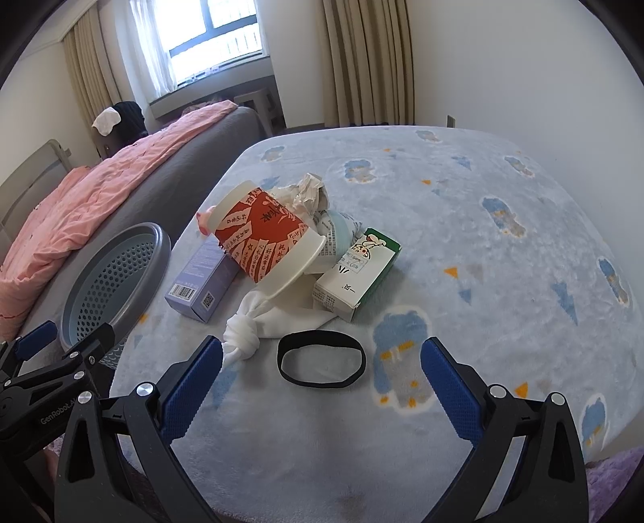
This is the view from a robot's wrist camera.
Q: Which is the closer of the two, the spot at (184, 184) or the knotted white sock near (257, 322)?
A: The nearer one is the knotted white sock near (257, 322).
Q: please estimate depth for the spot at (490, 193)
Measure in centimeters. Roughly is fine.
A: It's 29 centimetres away.
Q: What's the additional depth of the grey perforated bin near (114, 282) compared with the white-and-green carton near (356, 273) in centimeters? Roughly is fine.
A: Something like 18 centimetres.
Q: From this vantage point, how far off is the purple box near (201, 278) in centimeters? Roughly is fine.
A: The depth is 21 centimetres.
